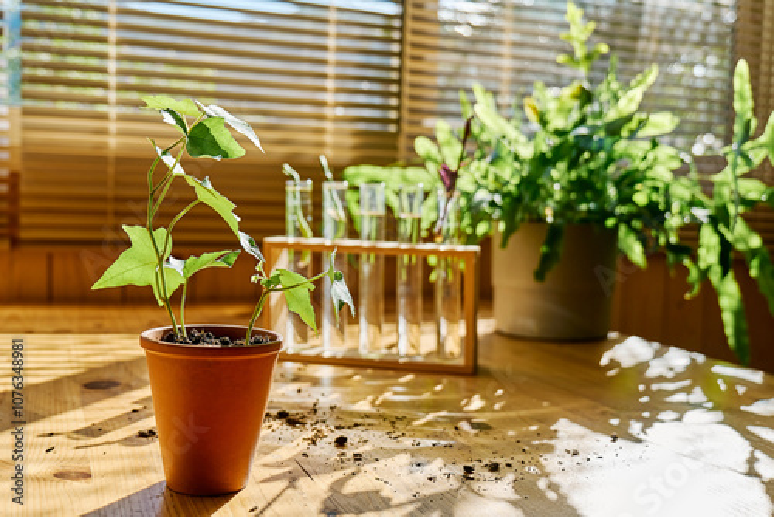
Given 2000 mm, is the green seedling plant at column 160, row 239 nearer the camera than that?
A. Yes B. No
A. Yes
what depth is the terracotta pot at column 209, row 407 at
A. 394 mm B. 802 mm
B. 802 mm
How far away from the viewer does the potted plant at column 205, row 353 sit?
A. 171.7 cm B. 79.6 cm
B. 79.6 cm
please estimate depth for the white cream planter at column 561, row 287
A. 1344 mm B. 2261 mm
A. 1344 mm
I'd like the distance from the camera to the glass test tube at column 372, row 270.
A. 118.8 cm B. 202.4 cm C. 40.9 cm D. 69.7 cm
A. 118.8 cm
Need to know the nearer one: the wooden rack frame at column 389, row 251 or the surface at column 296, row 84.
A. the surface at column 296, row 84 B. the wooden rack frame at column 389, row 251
B. the wooden rack frame at column 389, row 251
